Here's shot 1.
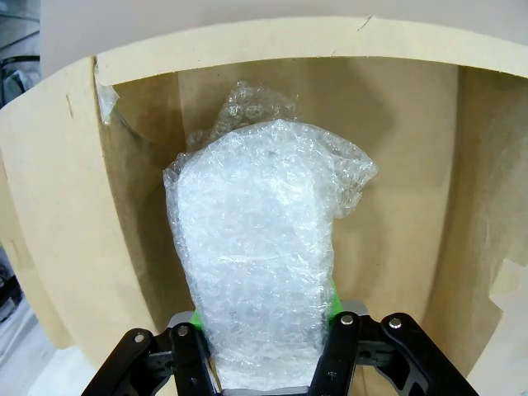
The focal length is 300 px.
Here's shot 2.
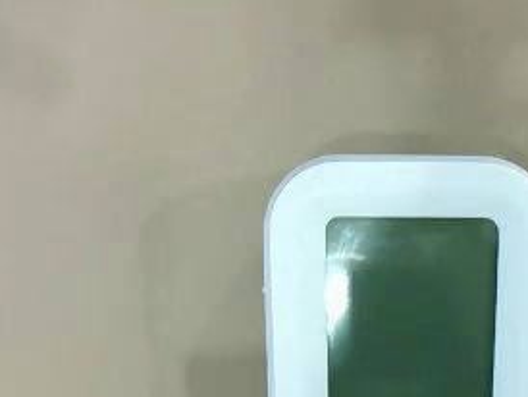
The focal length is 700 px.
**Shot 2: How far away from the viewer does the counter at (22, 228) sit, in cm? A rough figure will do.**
23

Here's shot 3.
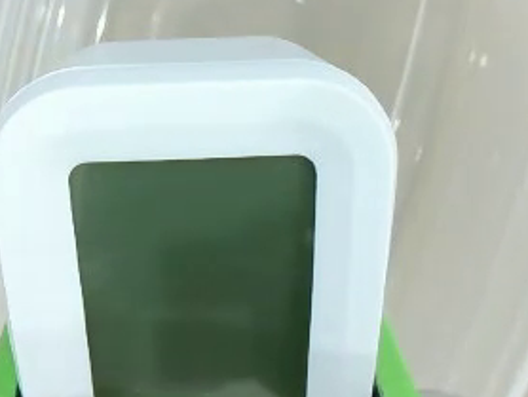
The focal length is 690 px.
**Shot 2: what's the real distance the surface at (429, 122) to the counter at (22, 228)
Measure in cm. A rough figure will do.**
13

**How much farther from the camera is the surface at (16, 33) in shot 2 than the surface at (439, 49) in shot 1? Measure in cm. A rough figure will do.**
15

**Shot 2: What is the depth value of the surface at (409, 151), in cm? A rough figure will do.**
20

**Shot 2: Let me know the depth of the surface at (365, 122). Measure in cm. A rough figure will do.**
21

